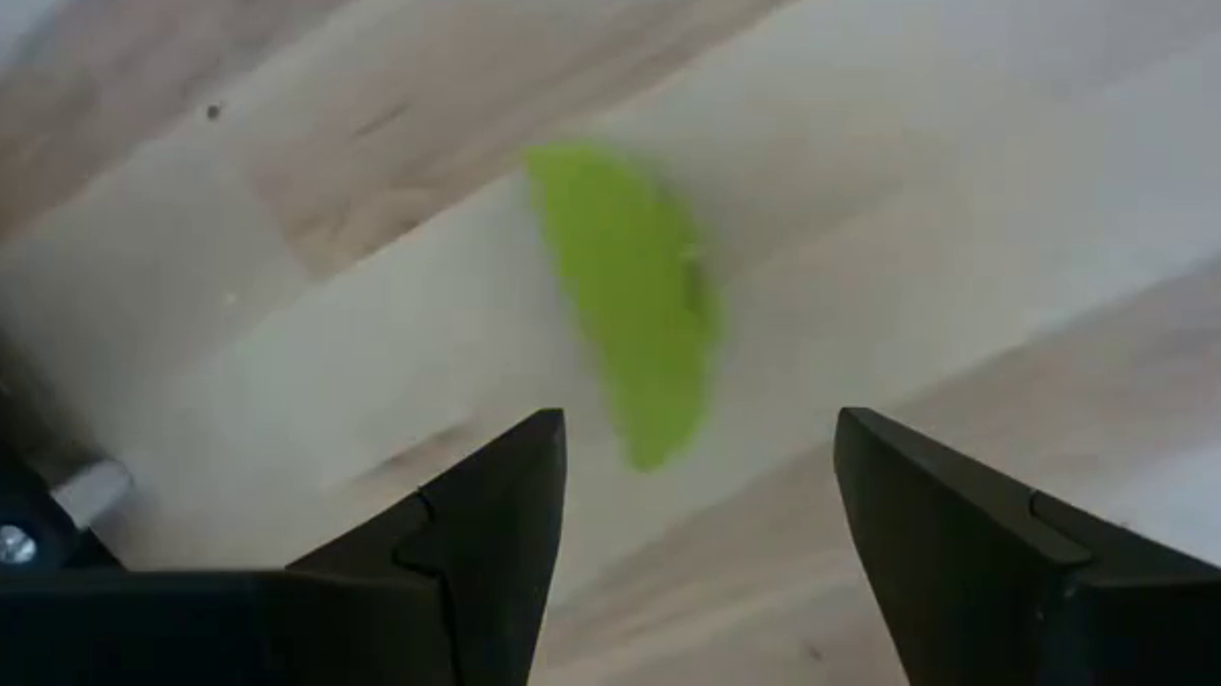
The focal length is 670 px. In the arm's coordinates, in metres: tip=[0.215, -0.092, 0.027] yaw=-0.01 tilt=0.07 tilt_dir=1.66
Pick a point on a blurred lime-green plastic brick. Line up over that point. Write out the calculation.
Blurred lime-green plastic brick: at (629, 299)
Going straight down, the gripper lands at: (695, 353)
Error right in the picture ~ -0.015 m
Error up in the picture ~ 0.013 m
Picture right, in the arm's axes = (cos(yaw), sin(yaw)) = (cos(-0.01), sin(-0.01)) = (1.000, -0.010)
Picture up, in the arm's axes = (-sin(yaw), cos(yaw)) = (0.010, 1.000)
Move = error right * picture right + error up * picture up = -0.015 * (1.000, -0.010) + 0.013 * (0.010, 1.000) = (-0.015, 0.013) m
Target = tip + move = (0.215, -0.092) + (-0.015, 0.013) = (0.200, -0.079) m
Distance to move = sqrt((-0.015)**2 + 0.013**2) = 0.01985 m
Lined up before the move (within 0.02 m)? 0.01985 < 0.02, so yes
